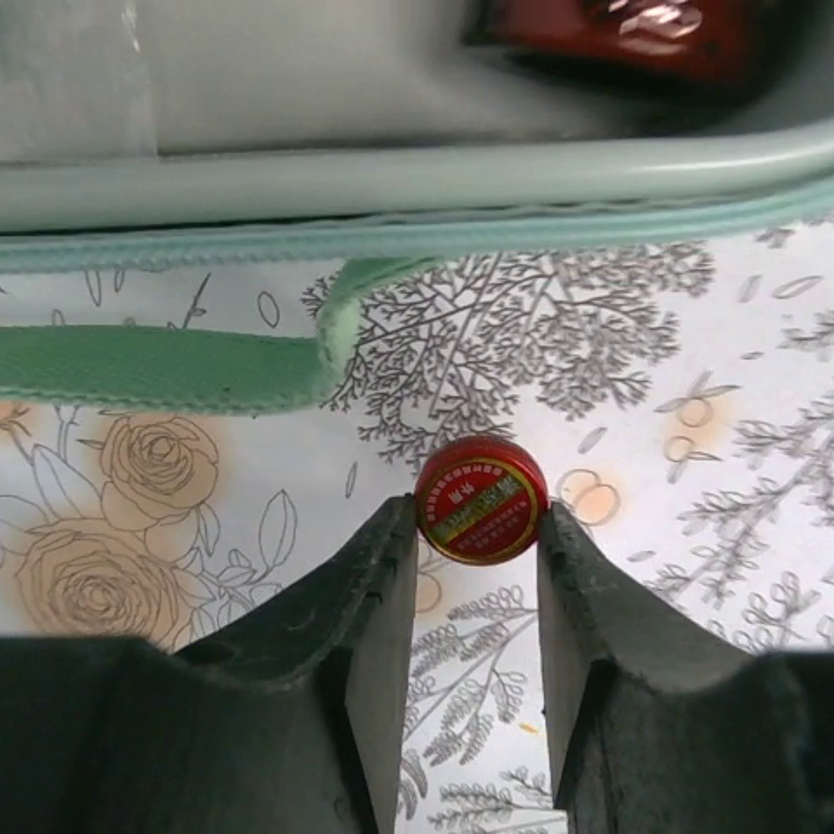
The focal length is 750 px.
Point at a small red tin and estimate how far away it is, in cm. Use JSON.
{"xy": [480, 501], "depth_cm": 14.1}
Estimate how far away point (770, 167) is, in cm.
6.8
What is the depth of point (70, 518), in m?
0.174
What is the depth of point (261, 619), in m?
0.086
